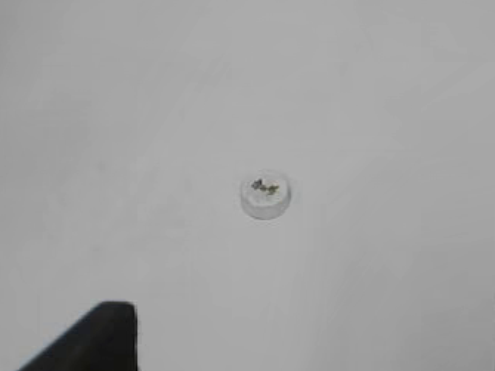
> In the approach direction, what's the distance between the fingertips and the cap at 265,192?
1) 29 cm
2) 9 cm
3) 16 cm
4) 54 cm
1)
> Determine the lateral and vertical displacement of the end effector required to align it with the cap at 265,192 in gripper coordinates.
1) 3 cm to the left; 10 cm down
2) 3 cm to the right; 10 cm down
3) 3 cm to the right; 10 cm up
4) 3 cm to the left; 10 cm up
1)
